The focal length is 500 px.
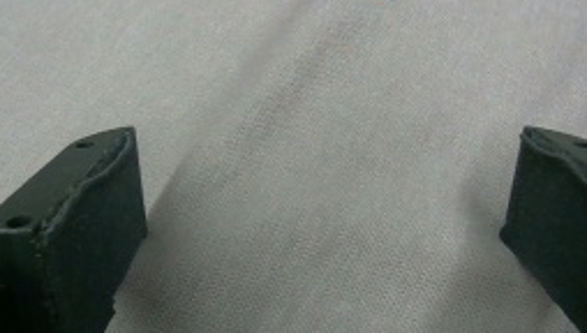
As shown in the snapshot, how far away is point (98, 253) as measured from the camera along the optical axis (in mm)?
86

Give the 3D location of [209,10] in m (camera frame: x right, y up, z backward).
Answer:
(-0.027, 0.051, -0.164)

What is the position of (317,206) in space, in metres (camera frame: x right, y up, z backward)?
(0.007, -0.011, -0.140)

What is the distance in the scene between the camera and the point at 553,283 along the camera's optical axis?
0.096 meters

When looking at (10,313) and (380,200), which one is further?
(380,200)

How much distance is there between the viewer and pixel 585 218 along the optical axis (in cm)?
8.6

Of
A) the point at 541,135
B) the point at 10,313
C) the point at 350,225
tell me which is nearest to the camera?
the point at 10,313

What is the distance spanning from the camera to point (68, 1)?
160 mm

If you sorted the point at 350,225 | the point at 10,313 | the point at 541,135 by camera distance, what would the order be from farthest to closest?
1. the point at 350,225
2. the point at 541,135
3. the point at 10,313

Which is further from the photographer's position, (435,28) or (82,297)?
(435,28)

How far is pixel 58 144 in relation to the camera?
0.475 feet

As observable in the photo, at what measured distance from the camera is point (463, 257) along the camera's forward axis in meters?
0.135

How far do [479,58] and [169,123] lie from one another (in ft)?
0.325

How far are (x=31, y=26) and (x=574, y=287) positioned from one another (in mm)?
163

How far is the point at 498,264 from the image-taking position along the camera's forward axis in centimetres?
13.0

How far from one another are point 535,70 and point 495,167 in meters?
0.038

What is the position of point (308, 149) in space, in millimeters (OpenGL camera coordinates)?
(4, 5, -145)

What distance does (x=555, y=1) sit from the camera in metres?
0.170

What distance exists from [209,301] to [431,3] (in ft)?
0.386

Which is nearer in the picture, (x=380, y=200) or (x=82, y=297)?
(x=82, y=297)

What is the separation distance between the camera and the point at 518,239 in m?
0.109
